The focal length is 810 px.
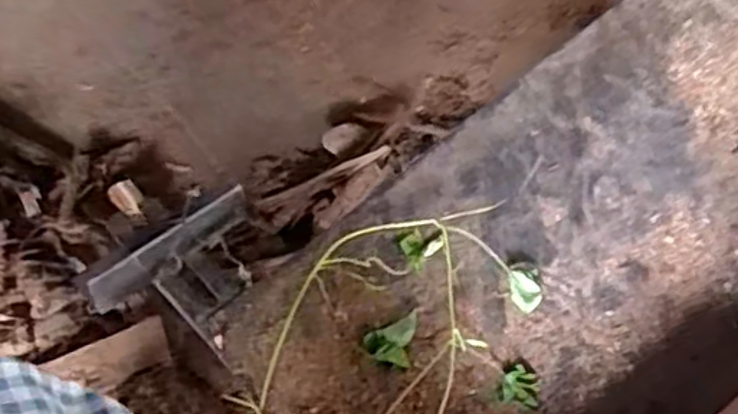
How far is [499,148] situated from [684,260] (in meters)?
0.202

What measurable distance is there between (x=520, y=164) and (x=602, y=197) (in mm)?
84

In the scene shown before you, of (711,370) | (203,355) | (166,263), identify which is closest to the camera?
(711,370)

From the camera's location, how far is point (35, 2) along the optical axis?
1.943 m

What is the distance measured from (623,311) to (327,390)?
26.4 cm

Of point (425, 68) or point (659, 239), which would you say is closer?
point (659, 239)

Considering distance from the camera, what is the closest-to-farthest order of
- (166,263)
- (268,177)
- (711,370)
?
(711,370), (166,263), (268,177)

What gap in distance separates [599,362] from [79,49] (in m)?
1.478

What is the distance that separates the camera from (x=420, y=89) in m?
1.701

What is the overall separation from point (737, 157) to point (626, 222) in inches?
5.43

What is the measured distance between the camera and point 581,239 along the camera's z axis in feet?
2.352

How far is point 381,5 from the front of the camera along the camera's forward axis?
1893mm

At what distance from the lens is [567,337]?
676 mm

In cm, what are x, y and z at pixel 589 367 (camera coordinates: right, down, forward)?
(18.6, 13.6, 66.3)

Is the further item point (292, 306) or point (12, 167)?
point (12, 167)

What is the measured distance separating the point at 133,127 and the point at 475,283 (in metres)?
1.119

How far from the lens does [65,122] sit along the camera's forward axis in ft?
5.634

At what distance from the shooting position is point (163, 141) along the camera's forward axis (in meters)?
1.646

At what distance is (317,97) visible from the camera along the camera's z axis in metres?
1.735

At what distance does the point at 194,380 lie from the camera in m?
1.257

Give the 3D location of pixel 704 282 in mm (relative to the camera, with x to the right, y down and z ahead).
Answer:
(300, 68, 695)

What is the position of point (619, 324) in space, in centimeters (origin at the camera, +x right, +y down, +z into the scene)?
(21.7, 10.2, 68.1)
